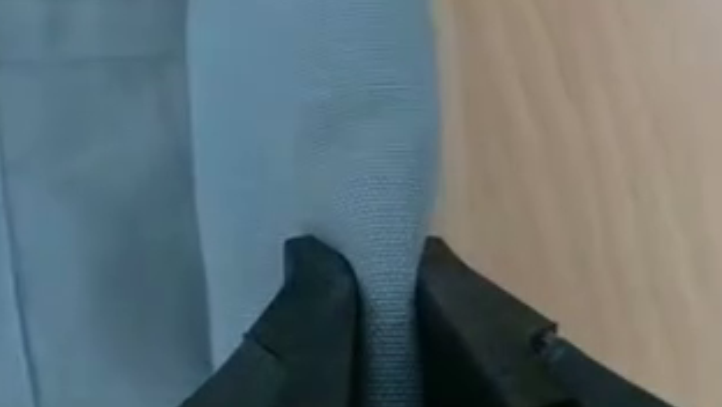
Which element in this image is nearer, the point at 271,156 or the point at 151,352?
the point at 271,156

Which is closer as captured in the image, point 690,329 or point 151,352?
point 151,352

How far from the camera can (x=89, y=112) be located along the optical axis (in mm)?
141

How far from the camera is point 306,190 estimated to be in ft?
0.334

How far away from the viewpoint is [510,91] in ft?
0.517

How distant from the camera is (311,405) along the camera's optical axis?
62 millimetres

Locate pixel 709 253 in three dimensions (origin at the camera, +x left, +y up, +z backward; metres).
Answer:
(-0.071, -0.010, -0.160)

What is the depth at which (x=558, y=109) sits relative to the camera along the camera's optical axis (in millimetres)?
159

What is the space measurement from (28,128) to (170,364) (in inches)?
2.07

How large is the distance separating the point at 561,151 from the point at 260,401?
0.111m

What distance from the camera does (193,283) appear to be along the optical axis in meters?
0.135

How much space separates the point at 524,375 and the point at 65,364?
94 millimetres

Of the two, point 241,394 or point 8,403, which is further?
point 8,403

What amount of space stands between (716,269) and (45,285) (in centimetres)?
13.2

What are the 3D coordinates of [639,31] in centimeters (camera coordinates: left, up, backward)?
(-6.0, 3.7, -16.5)

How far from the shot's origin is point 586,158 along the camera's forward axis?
15.8 centimetres

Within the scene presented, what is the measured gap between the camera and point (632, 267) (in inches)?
6.17

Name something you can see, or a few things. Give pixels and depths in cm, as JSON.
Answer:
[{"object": "tube", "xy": [318, 33], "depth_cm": 10.6}]
